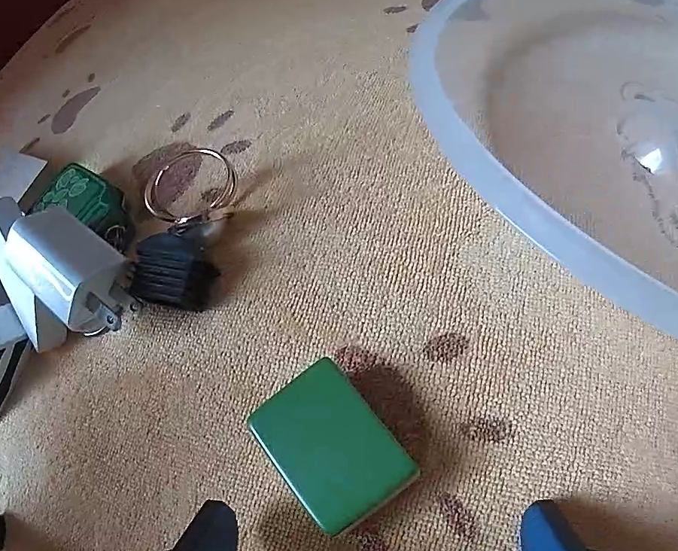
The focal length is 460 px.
the spot at (247, 410) further than 300 mm from cam Answer: no
How much farther from the camera is the spot at (201, 369) than the spot at (323, 512)? Answer: 45 mm
How far back from the lens is the spot at (448, 184)? Answer: 169 mm
Is the spot at (287, 103) nearer the camera than the spot at (114, 460) is? Answer: no
Estimate the camera's range to the spot at (557, 74). Answer: 193 mm
Distance from the spot at (323, 512) to the spot at (114, 460)? Answer: 86 mm
